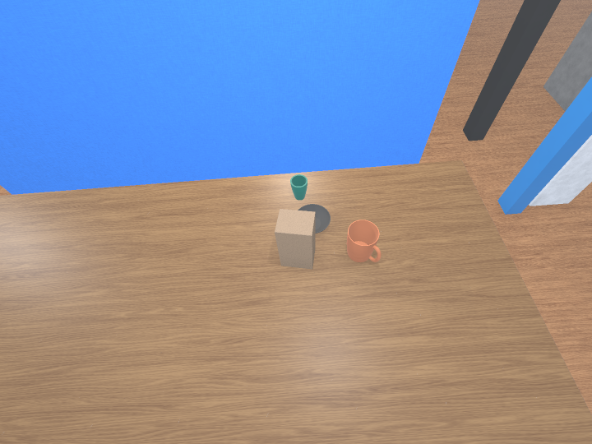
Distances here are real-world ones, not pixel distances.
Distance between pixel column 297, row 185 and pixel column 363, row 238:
10.9 inches
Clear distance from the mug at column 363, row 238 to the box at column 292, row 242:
3.4 inches
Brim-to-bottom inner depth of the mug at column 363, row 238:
3.8 inches
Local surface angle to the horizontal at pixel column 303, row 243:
90 deg
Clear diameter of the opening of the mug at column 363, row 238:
3.1 inches
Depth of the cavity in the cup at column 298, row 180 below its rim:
2.9 inches
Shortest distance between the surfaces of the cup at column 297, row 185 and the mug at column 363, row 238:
8.1 inches
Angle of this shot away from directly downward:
35 deg
